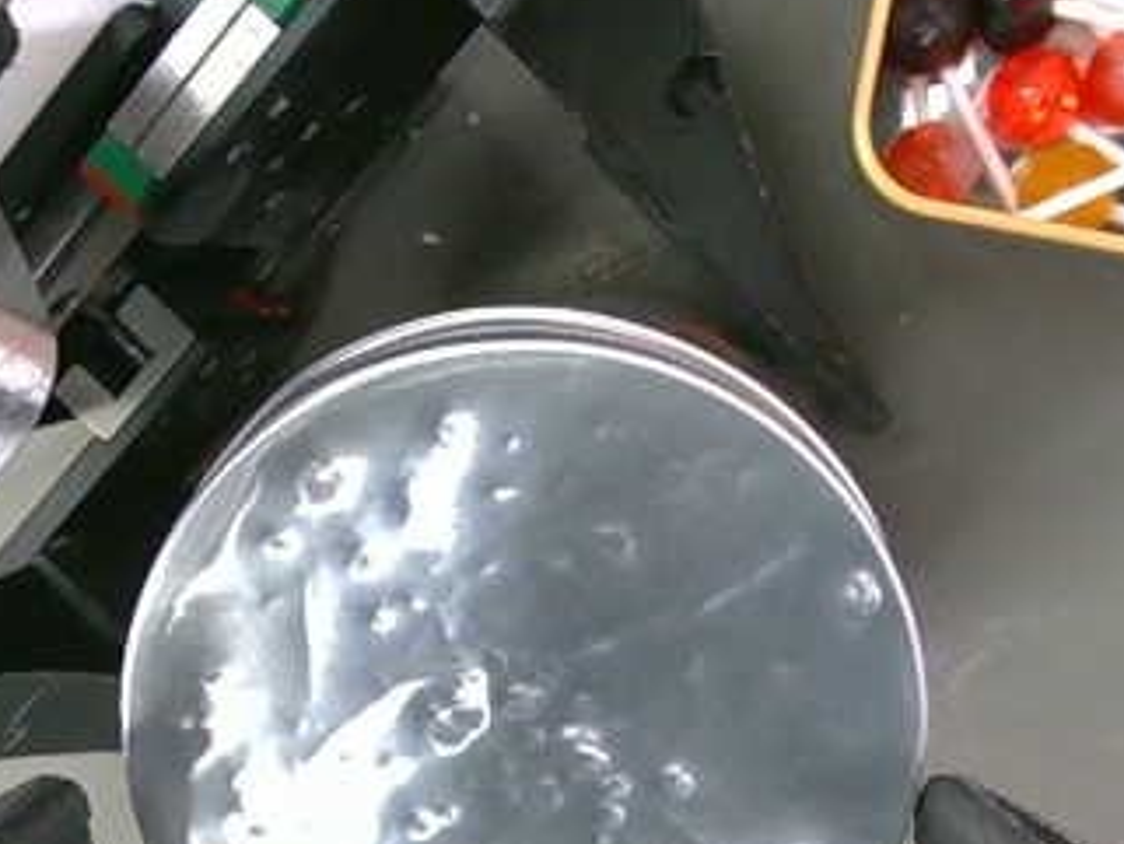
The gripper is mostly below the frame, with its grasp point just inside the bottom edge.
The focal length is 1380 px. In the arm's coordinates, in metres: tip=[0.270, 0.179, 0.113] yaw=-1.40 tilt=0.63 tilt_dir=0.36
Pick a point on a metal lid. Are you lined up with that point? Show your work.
Metal lid: pixel (523, 688)
Spot straight below the gripper: (501, 814)
Error right in the picture ≈ 0.003 m
Error up in the picture ≈ 0.017 m
Picture right, in the arm's axes = (cos(yaw), sin(yaw)) = (cos(-1.40), sin(-1.40)) = (0.170, -0.985)
Picture up, in the arm's axes = (-sin(yaw), cos(yaw)) = (0.985, 0.170)
Move = error right × picture right + error up × picture up = 0.003 × (0.170, -0.985) + 0.017 × (0.985, 0.170) = (0.017, 0.000) m
Goal = tip + move = (0.270, 0.179) + (0.017, 0.000) = (0.287, 0.179) m
Distance to move = √(0.017² + 0.000²) = 0.017 m
Lined up (within 0.02 m)? 0.017 < 0.02, so yes
